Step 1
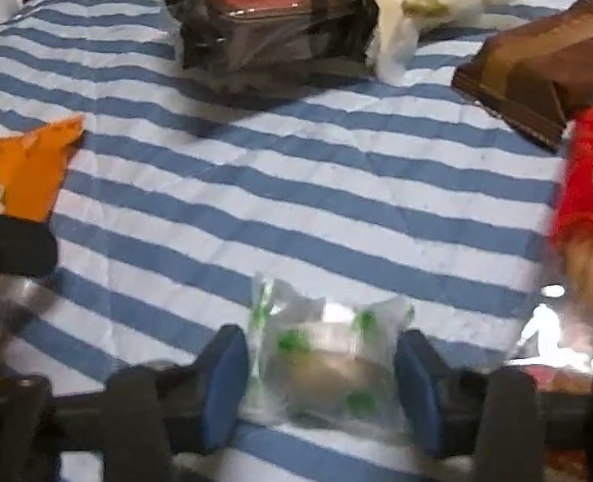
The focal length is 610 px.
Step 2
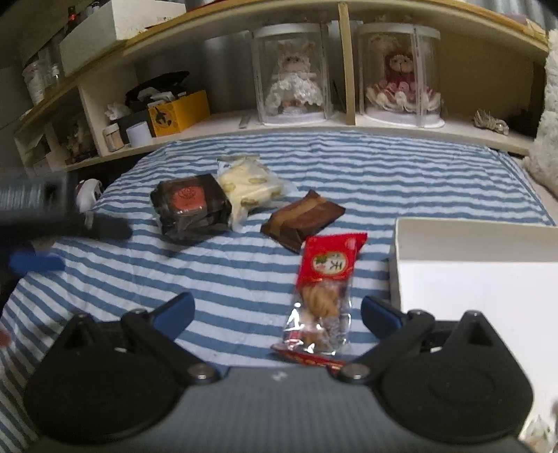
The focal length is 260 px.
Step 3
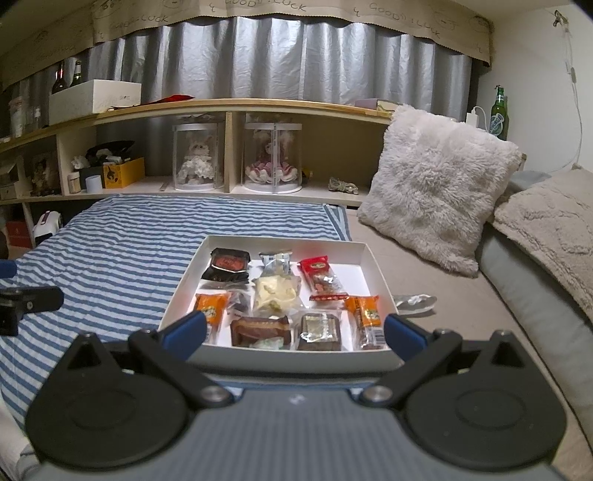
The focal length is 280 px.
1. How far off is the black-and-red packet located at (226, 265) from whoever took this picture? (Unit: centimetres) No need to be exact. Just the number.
47
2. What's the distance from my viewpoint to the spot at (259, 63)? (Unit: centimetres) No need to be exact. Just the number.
88
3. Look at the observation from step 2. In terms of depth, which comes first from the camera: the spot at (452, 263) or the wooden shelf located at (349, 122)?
spot at (452, 263)
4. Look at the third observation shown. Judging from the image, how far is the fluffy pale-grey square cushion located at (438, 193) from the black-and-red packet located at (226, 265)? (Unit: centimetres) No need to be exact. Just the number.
48
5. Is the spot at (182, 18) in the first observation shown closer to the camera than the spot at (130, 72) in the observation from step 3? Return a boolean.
true
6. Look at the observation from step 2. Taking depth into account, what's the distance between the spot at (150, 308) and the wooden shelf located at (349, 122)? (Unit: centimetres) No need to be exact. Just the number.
45
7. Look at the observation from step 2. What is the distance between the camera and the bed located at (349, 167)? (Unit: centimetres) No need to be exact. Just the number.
36
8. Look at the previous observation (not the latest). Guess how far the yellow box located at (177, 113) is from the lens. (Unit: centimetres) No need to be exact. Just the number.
58
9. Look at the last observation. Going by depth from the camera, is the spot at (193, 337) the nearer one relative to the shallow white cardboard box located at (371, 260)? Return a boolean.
true
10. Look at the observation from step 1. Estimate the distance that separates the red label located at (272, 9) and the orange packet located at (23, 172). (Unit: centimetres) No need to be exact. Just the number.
11
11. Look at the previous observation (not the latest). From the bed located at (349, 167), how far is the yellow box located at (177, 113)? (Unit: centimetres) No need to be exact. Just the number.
48
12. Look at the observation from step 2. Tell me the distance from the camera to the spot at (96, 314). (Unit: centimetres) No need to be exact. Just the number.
21
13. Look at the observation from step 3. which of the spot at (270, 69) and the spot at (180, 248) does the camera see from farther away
spot at (270, 69)
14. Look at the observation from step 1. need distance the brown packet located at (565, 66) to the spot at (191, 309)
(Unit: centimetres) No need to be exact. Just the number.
16
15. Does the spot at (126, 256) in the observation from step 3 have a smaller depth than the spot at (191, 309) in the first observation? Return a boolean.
false
